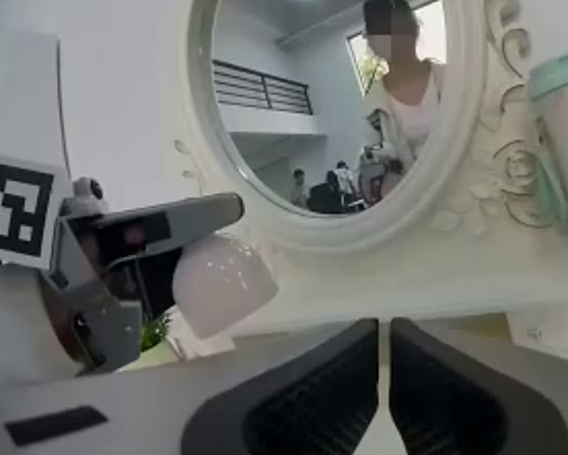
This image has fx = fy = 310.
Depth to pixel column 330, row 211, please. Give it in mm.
About 465 mm.
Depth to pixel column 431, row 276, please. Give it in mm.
About 371 mm.
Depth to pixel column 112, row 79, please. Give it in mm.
About 768 mm.
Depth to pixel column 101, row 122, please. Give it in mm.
About 837 mm.
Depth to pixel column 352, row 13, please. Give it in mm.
About 378 mm.
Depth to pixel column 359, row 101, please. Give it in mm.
About 406 mm.
